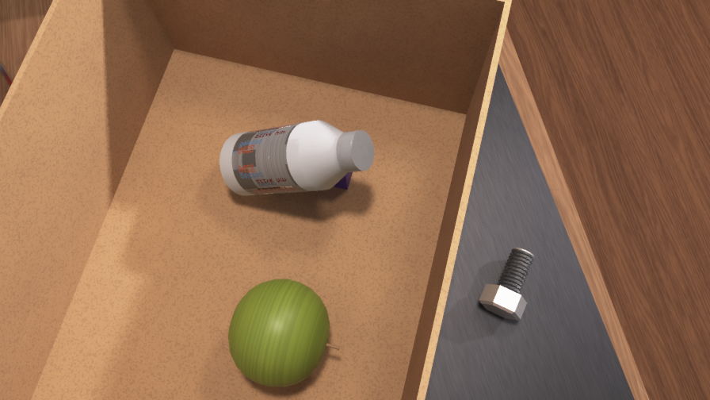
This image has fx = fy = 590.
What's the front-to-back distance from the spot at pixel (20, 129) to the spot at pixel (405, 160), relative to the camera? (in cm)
That's about 14.3 cm.
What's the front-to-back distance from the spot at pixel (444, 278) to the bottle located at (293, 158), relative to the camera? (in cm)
That's about 10.4 cm.
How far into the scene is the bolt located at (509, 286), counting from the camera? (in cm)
Roughly 47.6 cm from the viewpoint.
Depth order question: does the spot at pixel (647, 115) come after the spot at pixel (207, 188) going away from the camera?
Yes
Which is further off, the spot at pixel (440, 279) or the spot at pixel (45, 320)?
That's the spot at pixel (45, 320).
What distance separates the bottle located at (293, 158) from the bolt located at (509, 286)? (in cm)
Just about 20.3 cm.
